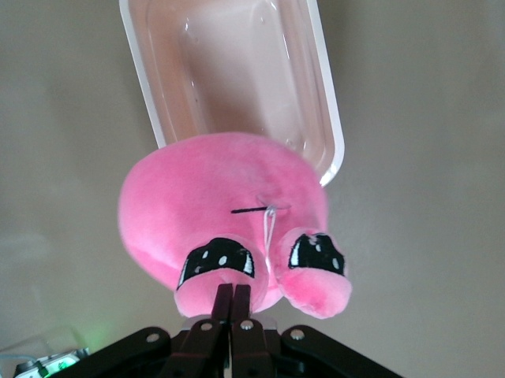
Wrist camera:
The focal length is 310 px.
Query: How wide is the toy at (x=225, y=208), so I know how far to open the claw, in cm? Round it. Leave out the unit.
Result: 14
